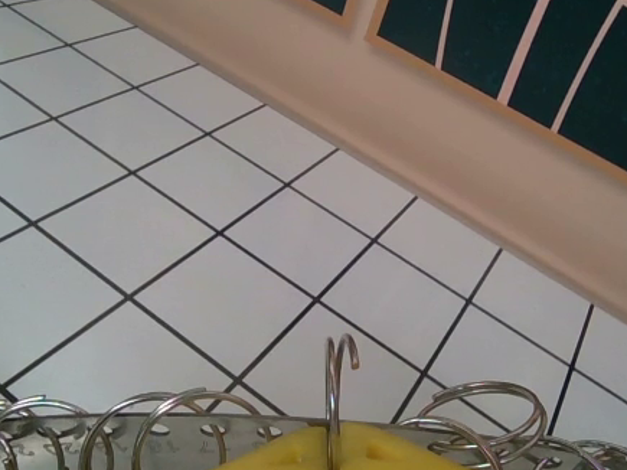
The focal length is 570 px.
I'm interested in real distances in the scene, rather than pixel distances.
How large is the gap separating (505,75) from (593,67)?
76mm

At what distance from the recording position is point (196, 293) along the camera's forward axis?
0.423 m

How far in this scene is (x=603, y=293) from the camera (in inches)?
22.58

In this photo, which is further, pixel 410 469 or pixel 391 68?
pixel 391 68

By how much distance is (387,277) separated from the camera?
49.1 centimetres

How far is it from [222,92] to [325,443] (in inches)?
23.46

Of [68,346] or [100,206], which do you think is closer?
[68,346]

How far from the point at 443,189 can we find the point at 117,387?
0.398 metres

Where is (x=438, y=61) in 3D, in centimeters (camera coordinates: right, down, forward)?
(12.3, -17.0, 56.0)

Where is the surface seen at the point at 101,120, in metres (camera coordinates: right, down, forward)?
(-0.200, -0.108, 0.543)

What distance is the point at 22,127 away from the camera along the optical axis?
19.92 inches

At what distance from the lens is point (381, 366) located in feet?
1.373

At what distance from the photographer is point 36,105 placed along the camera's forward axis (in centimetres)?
53.4

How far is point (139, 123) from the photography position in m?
0.557

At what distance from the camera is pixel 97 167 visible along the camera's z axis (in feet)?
1.623

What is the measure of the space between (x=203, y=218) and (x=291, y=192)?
0.096 meters

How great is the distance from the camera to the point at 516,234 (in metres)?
0.597

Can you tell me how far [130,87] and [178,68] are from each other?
0.074 m

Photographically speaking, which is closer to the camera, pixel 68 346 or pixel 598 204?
pixel 68 346

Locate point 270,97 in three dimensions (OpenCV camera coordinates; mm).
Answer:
(-50, -159, 664)

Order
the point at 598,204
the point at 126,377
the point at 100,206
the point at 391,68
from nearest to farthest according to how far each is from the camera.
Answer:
the point at 126,377 < the point at 100,206 < the point at 598,204 < the point at 391,68

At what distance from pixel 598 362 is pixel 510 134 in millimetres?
226

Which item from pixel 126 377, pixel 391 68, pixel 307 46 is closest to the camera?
pixel 126 377
